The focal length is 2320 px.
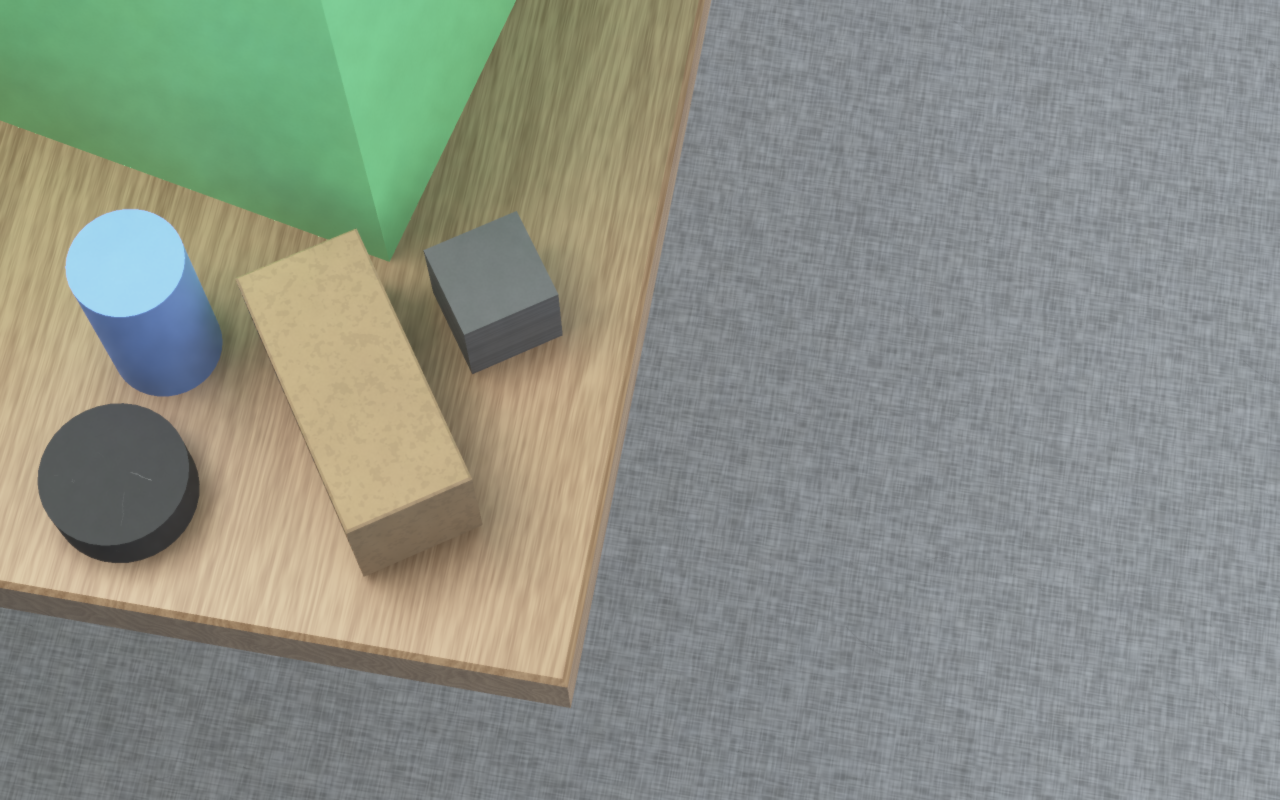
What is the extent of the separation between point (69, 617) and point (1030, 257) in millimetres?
874

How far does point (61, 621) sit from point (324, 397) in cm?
75.7

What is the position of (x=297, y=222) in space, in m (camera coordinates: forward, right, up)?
(0.790, -0.117, 0.060)

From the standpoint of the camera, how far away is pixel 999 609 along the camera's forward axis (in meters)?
1.418

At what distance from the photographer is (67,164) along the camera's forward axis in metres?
0.805

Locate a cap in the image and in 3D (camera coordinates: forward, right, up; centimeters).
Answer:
(118, 483), at (74.1, -16.7, -2.7)

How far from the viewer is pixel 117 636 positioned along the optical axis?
4.651ft

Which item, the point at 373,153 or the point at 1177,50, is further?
the point at 1177,50

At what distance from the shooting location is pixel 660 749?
1.388m

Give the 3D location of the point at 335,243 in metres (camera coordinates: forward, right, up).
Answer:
(0.743, -0.097, 0.050)

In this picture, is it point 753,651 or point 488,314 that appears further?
point 753,651

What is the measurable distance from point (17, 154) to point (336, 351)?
0.160 meters

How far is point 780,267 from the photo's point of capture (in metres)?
1.505

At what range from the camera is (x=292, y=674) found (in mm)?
1408

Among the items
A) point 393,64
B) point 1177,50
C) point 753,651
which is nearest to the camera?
point 393,64

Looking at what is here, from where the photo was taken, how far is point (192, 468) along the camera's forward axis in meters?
0.750

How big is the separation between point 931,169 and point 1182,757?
41.5 centimetres

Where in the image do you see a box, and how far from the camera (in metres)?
(361, 402), 0.722 metres

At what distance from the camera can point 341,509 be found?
70.9cm
